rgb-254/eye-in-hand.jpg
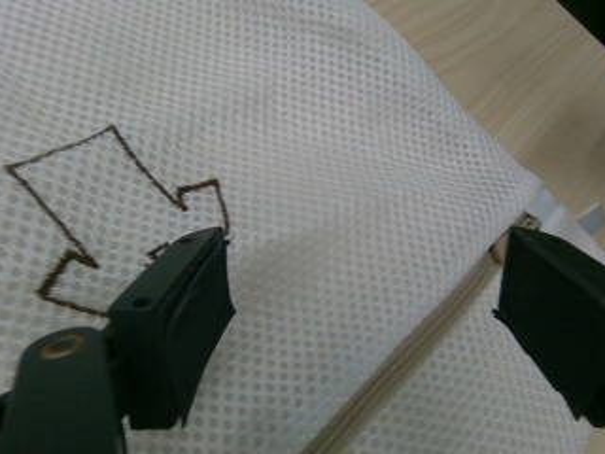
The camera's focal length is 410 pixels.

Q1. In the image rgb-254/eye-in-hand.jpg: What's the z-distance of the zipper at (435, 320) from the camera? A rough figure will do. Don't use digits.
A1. fifteen centimetres

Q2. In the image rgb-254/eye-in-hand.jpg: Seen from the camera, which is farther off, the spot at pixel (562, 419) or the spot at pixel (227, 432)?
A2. the spot at pixel (562, 419)

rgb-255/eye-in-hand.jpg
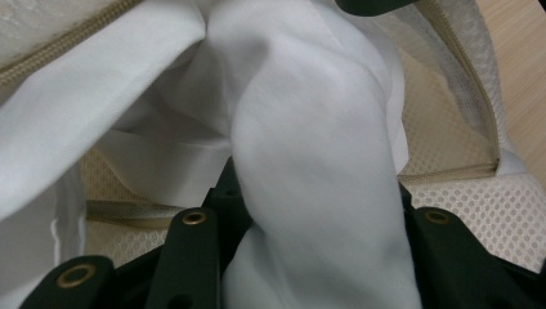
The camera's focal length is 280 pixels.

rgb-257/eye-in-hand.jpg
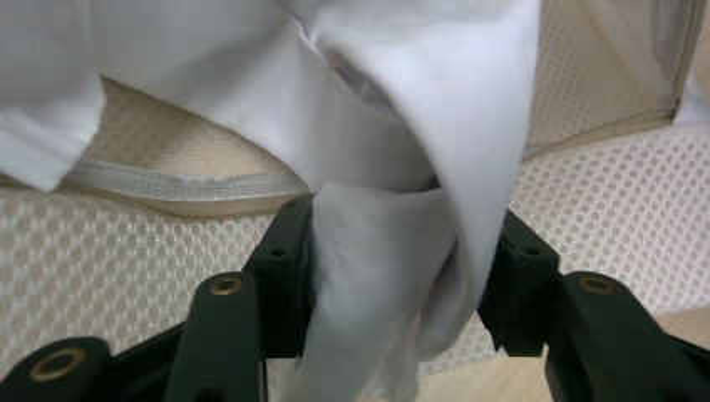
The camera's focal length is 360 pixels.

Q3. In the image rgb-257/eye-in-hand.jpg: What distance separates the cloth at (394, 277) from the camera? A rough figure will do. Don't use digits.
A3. seven centimetres

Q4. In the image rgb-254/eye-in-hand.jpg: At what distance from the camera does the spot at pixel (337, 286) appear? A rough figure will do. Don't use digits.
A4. fourteen centimetres

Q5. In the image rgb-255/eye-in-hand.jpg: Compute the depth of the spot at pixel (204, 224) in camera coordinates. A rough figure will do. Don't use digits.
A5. seven centimetres

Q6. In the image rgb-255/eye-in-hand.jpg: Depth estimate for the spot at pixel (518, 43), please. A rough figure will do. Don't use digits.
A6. twenty-five centimetres

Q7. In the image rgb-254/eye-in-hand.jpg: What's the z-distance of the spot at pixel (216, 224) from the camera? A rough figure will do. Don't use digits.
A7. fourteen centimetres

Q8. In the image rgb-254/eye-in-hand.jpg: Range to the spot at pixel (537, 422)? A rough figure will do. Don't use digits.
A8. fifteen centimetres

